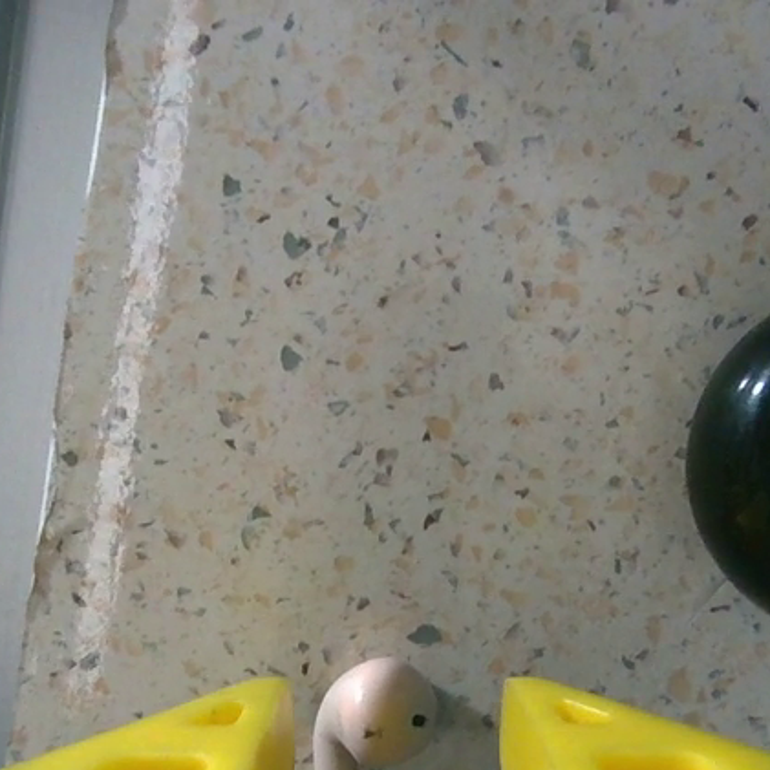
Exchanging the faint white scratch with the earbud @ x=375, y=714, does the faint white scratch travel toward the image's left or right side? Right
From the viewpoint of someone facing the lens, which side is the earbud @ x=375, y=714 on when compared to the faint white scratch, left or right? Left
